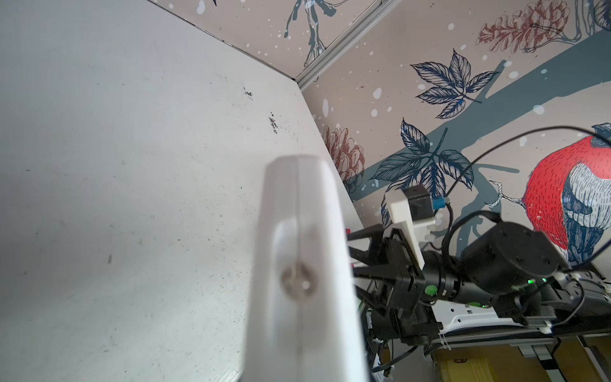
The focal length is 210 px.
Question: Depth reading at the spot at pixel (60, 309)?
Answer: 17.9 cm

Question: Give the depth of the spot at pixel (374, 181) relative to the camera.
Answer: 79.4 cm

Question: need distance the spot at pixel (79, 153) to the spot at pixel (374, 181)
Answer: 75.4 cm

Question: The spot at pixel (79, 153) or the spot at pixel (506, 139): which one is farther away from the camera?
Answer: the spot at pixel (506, 139)

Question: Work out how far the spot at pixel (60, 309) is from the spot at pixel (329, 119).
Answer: 82.5 cm

